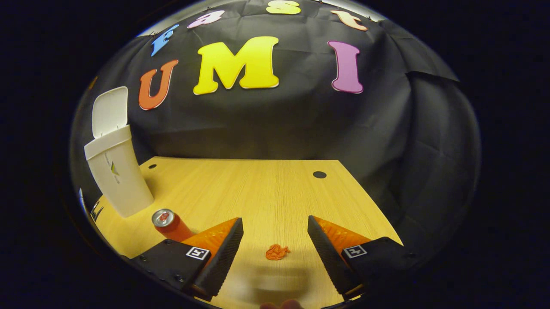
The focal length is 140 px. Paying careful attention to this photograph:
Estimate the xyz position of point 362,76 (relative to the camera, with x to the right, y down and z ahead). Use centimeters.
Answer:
(40.3, -44.1, 44.6)

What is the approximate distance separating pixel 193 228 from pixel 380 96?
95.2cm

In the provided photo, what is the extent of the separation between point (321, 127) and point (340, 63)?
36.7 centimetres

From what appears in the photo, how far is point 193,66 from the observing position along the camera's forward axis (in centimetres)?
41.3

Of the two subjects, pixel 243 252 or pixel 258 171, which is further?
pixel 258 171

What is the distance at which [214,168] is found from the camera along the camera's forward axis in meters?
0.57

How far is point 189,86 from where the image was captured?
1.490 feet

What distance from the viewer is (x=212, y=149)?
625mm

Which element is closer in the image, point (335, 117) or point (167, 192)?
point (167, 192)

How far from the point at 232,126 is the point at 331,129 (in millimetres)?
442

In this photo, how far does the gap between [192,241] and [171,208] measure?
0.34 meters

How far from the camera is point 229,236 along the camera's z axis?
0.323 ft

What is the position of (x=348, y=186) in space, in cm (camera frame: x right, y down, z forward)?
(26.6, 11.8, 45.2)

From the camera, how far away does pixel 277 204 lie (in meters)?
0.38

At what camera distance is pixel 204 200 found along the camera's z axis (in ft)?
1.20

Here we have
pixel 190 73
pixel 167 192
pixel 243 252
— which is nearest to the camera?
pixel 243 252

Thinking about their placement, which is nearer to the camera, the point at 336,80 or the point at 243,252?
the point at 243,252

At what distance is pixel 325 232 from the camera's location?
4.09 inches

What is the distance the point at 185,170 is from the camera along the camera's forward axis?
0.53 m

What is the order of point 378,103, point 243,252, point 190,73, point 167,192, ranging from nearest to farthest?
point 243,252, point 167,192, point 190,73, point 378,103

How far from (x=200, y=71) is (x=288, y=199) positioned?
697 millimetres

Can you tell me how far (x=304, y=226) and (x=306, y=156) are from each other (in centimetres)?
42.1

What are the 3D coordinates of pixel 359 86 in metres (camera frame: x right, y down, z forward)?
(0.382, -0.376, 0.471)
